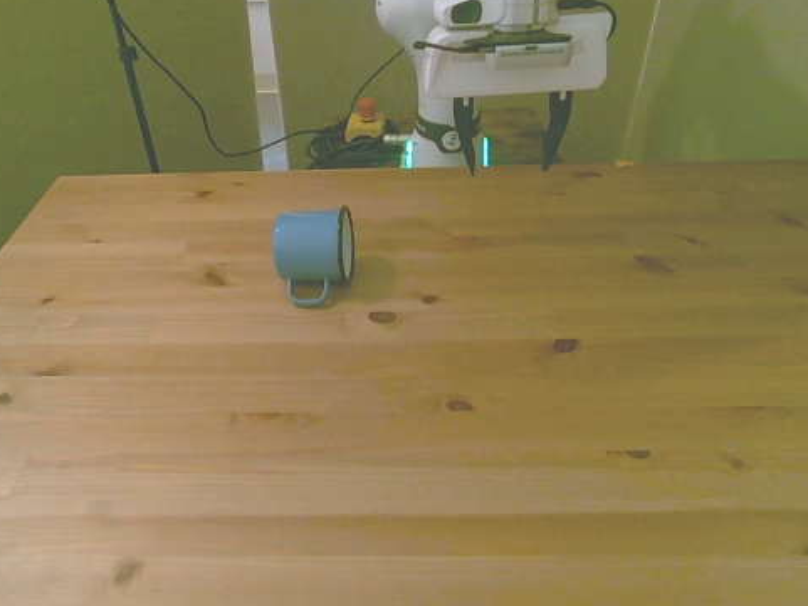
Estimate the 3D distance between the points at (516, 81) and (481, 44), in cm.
5.8
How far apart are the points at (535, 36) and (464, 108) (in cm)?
10.6
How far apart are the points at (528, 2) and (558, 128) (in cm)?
15.8
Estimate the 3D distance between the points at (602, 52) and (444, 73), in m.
0.168
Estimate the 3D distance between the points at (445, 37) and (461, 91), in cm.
6.3
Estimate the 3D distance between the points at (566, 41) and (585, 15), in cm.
3.3
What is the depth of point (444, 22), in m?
0.676
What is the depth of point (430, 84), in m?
0.717
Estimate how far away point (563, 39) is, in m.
0.698
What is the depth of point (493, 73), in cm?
71.4
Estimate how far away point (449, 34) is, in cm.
68.7
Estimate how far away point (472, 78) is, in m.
0.716
